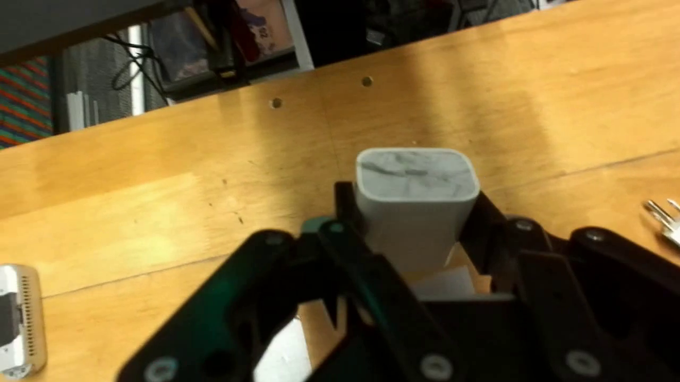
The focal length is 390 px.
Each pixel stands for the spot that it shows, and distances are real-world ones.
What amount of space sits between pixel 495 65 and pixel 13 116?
118.1 cm

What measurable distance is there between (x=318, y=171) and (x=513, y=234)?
0.216 metres

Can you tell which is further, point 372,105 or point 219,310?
point 372,105

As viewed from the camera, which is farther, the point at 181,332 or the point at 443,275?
the point at 443,275

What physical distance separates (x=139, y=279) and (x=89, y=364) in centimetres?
7.4

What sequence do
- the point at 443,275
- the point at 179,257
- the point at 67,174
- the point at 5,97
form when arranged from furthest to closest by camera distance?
the point at 5,97, the point at 67,174, the point at 179,257, the point at 443,275

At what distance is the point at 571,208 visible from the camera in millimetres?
290

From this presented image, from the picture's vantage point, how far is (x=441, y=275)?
11.39 inches

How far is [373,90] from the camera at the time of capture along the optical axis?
1.106ft

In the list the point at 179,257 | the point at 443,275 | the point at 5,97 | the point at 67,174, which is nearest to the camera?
the point at 443,275

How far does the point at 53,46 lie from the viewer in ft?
0.996

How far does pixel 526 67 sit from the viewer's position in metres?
0.325

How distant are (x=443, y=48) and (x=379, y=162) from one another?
0.755ft

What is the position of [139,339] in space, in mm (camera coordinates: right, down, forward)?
(-161, 117, 311)

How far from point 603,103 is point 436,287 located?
0.198 m

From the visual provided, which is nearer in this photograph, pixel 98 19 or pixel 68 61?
pixel 98 19

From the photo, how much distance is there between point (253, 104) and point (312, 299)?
0.263 metres

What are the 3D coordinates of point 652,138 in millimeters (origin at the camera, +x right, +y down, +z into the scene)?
(235, -41, 295)

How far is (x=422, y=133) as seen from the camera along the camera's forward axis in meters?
0.322

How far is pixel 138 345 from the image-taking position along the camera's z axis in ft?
1.016

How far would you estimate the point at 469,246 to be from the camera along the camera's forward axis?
0.151 meters

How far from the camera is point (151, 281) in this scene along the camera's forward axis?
1.054 feet

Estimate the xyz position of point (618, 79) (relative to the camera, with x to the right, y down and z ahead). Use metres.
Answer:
(0.222, -0.091, 0.312)
